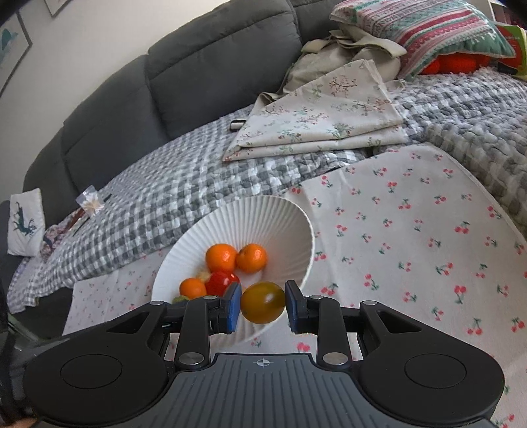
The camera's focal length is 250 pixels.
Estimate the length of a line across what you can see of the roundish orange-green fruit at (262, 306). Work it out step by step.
Actual size ≈ 2.4 cm
Endpoints: (262, 281), (262, 324)
Size in pixels = 324 - 281 = 43 px
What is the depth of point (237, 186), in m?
0.383
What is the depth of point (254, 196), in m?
0.336
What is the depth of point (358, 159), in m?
0.333
